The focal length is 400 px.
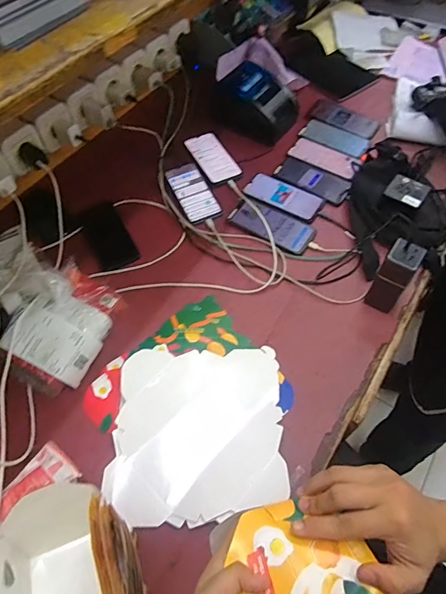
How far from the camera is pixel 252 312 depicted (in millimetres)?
699

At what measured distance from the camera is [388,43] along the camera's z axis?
120.0 centimetres

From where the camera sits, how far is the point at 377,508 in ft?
0.994

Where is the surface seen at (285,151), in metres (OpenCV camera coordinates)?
(0.146, -0.342, 0.929)

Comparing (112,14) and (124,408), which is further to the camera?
(124,408)

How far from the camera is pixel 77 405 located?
61.3 cm

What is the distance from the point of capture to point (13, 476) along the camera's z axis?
1.726 feet

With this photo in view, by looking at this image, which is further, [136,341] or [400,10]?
[400,10]

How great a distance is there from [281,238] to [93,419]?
47.3cm

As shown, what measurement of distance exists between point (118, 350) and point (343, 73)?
3.313 ft

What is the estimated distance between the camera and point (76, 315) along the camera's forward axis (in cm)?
62.6

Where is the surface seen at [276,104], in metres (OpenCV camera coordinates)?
(0.125, -0.447, 0.918)

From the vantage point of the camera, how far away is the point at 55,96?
2.608 feet

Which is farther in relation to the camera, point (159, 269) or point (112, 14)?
point (159, 269)

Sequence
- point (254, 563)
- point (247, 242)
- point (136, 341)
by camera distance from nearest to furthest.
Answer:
point (254, 563) < point (136, 341) < point (247, 242)

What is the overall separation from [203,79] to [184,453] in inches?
35.50

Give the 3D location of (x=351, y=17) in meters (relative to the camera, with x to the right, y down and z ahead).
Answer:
(0.389, -0.849, 1.200)

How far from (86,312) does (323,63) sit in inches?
39.91

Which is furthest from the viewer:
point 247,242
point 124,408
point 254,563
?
point 247,242

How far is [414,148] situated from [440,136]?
0.263 ft

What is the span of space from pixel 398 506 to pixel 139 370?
42.2 centimetres

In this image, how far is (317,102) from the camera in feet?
3.344

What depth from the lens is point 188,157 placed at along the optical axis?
0.923m
